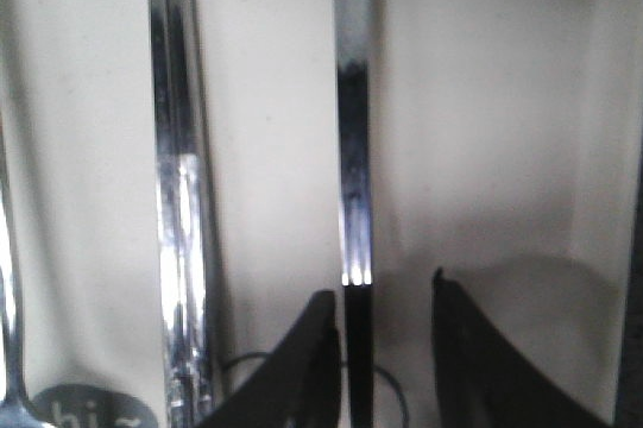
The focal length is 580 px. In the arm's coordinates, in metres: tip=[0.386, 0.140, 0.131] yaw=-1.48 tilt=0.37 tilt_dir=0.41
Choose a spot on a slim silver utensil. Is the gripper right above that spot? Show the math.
Slim silver utensil: at (188, 265)
Going straight down, the gripper lands at: (398, 314)
Error right in the picture ≈ -0.046 m
Error up in the picture ≈ 0.011 m
Picture right, in the arm's axes = (cos(yaw), sin(yaw)) = (cos(-1.48), sin(-1.48)) = (0.091, -0.996)
Picture up, in the arm's axes = (-sin(yaw), cos(yaw)) = (0.996, 0.091)
Move = error right * picture right + error up * picture up = -0.046 * (0.091, -0.996) + 0.011 * (0.996, 0.091) = (0.007, 0.047) m
Target = tip + move = (0.386, 0.140) + (0.007, 0.047) = (0.393, 0.187) m
Length of the move = sqrt(0.007^2 + 0.047^2) = 0.048 m
Lined up (within 0.02 m)? 0.048 >= 0.02, so no
